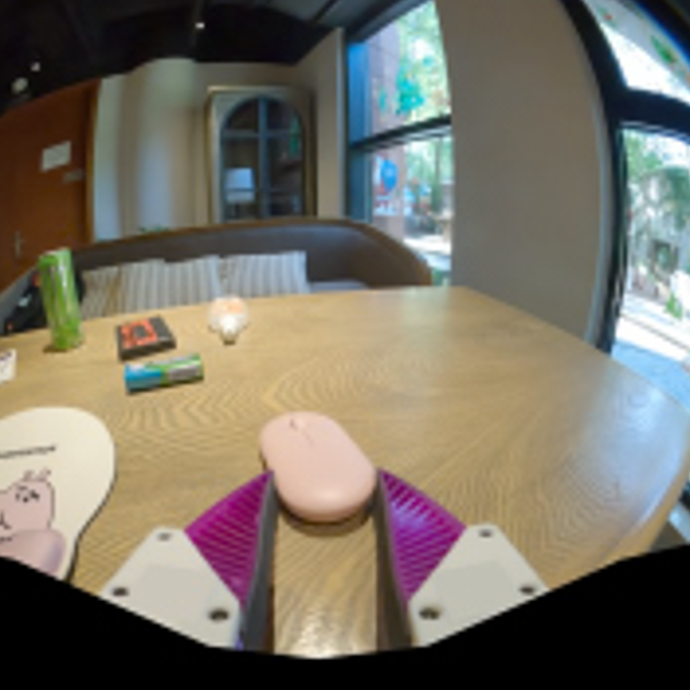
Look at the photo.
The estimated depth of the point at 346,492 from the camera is 15.9 centimeters.
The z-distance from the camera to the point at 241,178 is 225.9 centimeters.
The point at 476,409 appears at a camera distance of 28.8 centimeters.
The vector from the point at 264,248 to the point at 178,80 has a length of 236.9 centimeters.
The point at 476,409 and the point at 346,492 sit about 17.4 centimeters from each other.
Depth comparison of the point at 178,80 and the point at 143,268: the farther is the point at 178,80.
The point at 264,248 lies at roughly 145.5 centimeters from the camera.
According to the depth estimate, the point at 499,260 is 112.5 centimeters from the camera.
